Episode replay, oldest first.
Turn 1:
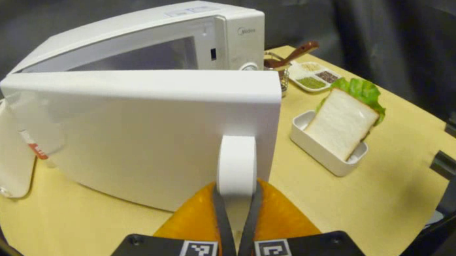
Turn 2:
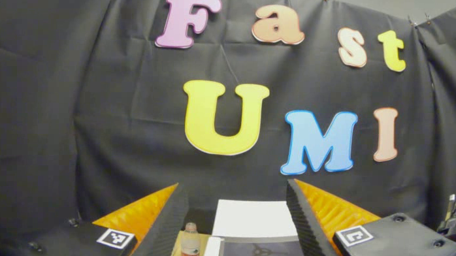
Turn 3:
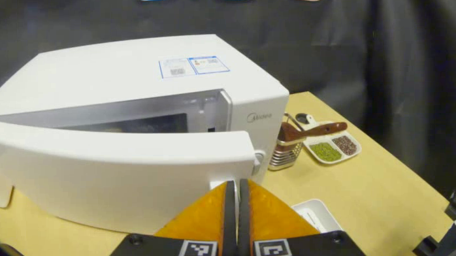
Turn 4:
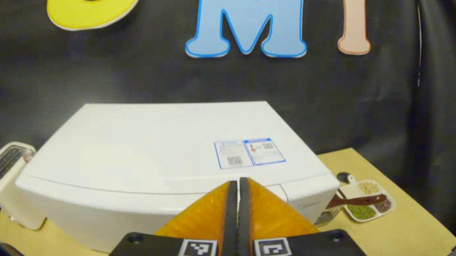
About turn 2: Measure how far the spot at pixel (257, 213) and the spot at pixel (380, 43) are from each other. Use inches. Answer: About 47.3 inches apart.
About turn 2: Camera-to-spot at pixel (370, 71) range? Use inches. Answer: Its depth is about 34.5 inches.
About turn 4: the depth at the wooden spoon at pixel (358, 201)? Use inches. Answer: It's roughly 12.5 inches from the lens.
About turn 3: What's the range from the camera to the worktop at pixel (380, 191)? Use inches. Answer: Roughly 15.7 inches from the viewpoint.
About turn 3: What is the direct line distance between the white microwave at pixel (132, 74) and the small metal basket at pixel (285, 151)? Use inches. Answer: 13.0 inches or so.
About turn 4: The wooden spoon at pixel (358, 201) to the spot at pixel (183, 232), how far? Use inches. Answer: About 14.3 inches, straight-line.
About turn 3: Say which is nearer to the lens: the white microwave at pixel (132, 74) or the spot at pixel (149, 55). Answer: The white microwave at pixel (132, 74) is closer to the camera.
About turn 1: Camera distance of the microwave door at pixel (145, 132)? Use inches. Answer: Somewhere near 6.1 inches.
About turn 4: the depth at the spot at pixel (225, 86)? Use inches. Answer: Roughly 21.9 inches.
